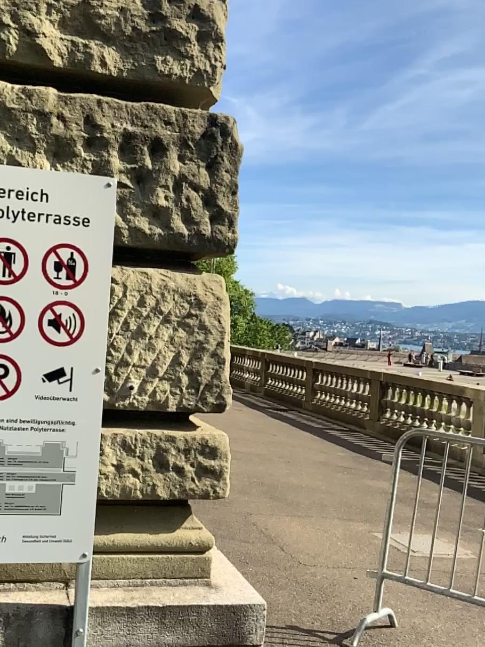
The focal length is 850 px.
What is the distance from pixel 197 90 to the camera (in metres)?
2.63

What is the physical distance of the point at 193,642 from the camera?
2.55 m

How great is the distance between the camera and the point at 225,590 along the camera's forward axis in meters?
2.64

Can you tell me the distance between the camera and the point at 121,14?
259 cm

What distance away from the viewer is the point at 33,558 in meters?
2.34

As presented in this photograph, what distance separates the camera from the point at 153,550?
2681 mm

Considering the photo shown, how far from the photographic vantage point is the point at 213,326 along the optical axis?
2.81 meters
